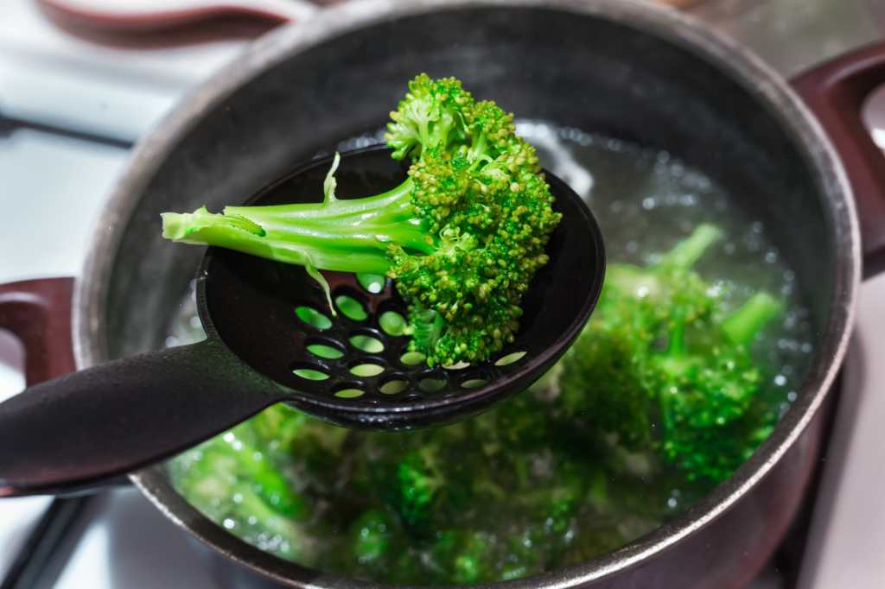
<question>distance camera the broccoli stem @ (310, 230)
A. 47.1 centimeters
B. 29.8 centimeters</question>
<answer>B</answer>
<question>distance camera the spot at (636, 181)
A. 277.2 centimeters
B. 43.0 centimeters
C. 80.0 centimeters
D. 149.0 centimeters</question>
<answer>B</answer>
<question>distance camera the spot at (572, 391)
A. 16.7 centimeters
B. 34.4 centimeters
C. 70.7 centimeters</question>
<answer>B</answer>
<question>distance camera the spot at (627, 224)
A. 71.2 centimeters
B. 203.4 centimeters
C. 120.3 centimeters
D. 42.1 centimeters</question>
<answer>D</answer>
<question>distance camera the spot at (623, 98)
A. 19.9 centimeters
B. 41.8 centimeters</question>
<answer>B</answer>
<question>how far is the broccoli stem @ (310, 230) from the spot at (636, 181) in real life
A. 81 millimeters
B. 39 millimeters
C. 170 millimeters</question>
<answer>C</answer>
